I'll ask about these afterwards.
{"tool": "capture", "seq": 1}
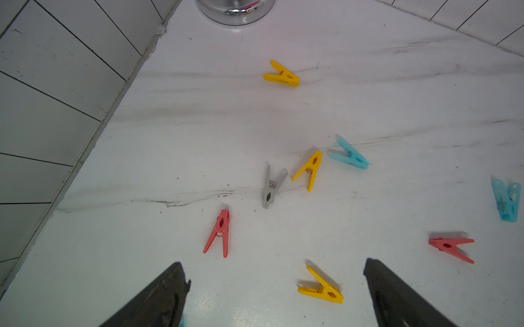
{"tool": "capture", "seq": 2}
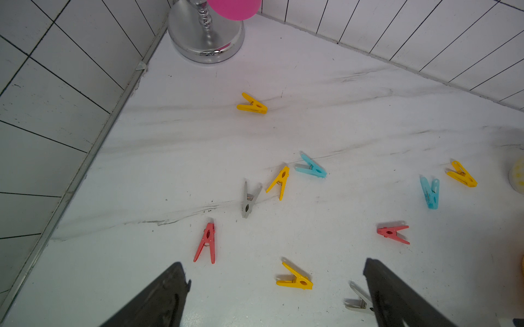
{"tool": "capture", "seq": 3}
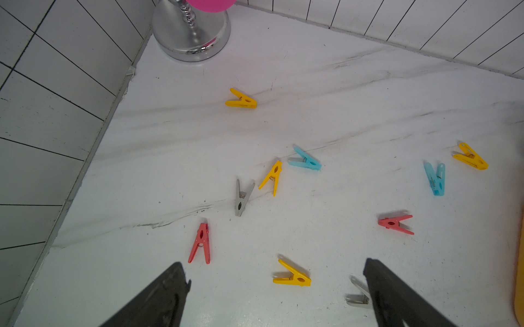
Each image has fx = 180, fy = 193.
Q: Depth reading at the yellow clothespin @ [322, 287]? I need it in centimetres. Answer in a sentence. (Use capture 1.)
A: As far as I can tell, the yellow clothespin @ [322, 287] is 23.6 centimeters from the camera.
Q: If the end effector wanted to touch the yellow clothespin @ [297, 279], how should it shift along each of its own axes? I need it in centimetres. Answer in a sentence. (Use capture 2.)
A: Measured from the fingertips in the gripper frame, the yellow clothespin @ [297, 279] lies 4.3 centimeters right, 19.0 centimeters down and 11.5 centimeters forward.
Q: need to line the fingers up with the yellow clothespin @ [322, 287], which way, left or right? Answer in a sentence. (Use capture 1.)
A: In the photo, the yellow clothespin @ [322, 287] is found to the right of the gripper.
